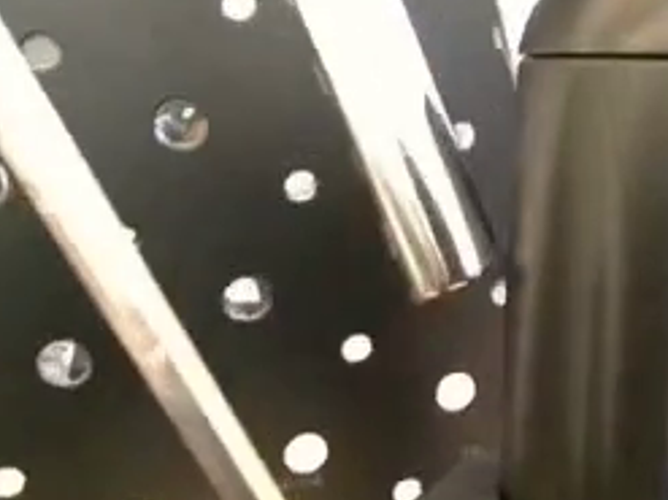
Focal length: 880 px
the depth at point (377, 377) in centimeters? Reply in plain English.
That's 13.4 centimetres.
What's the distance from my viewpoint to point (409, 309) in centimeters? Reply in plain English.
The camera is 13.4 centimetres from point (409, 309).
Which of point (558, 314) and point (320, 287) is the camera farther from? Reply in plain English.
That's point (320, 287).
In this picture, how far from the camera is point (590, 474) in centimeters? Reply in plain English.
Maybe 7.8 centimetres.
